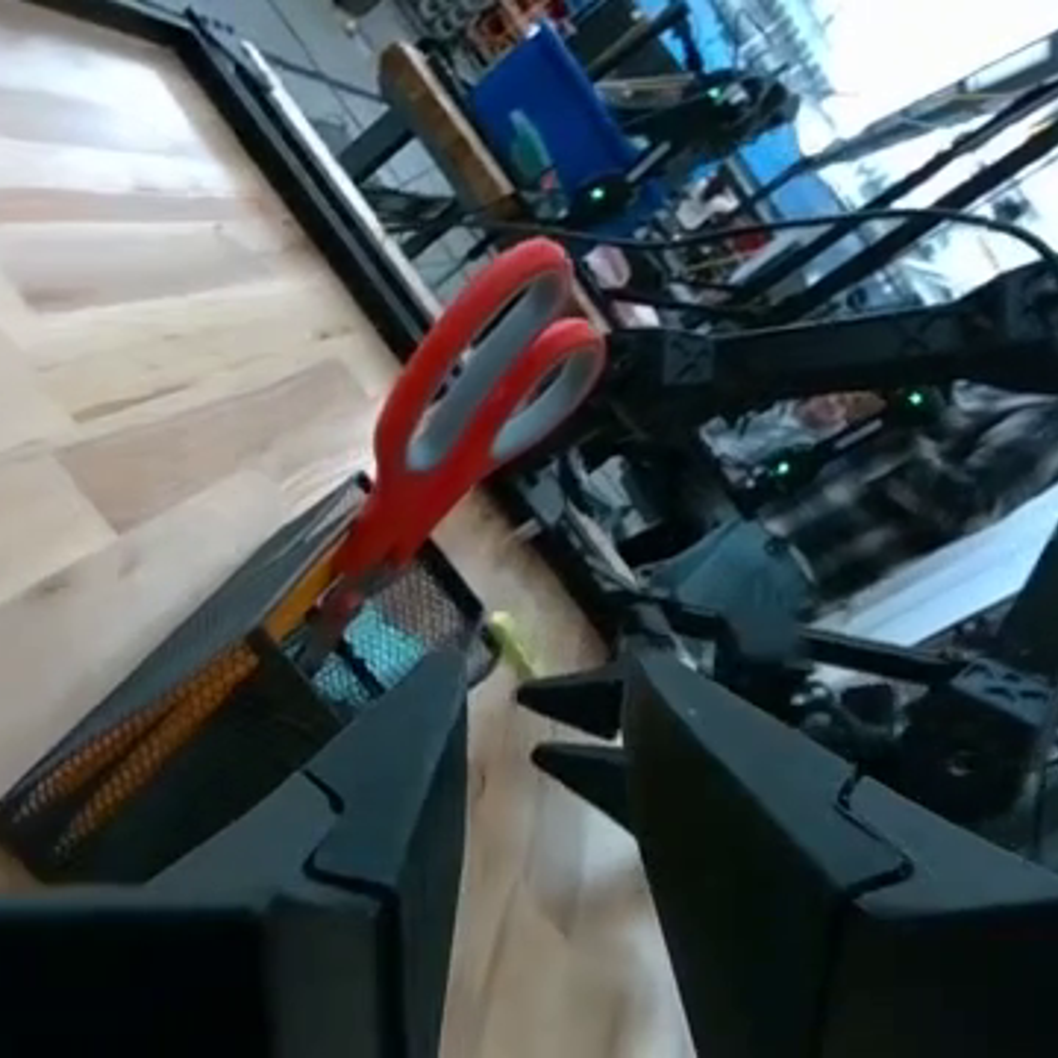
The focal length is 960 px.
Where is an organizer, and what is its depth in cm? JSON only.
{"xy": [218, 718], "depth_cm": 24.1}
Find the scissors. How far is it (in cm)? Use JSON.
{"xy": [459, 424], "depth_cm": 25.1}
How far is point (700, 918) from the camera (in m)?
0.084
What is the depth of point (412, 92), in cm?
162.8
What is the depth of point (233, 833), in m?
0.065
